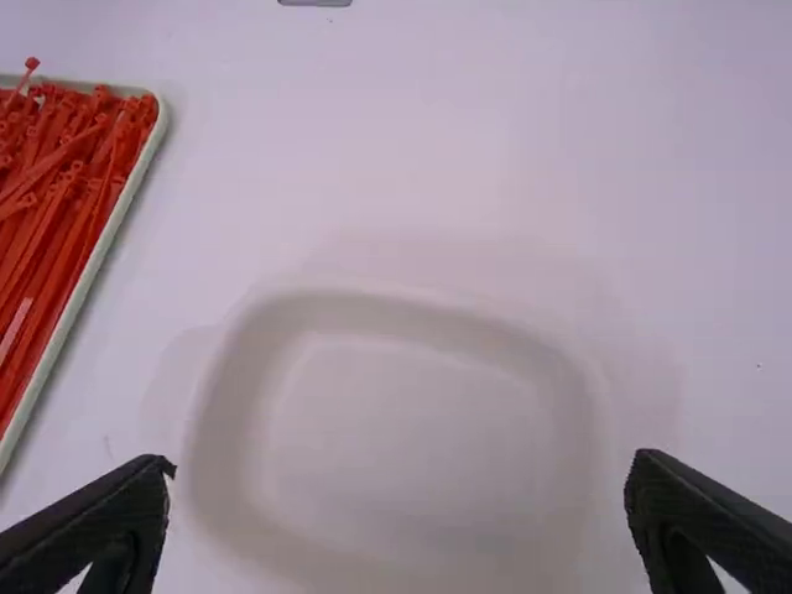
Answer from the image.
### How long is a straight line from the fingertips to the white shallow dish located at (17, 427) (centimetres)? Number only.
29.1

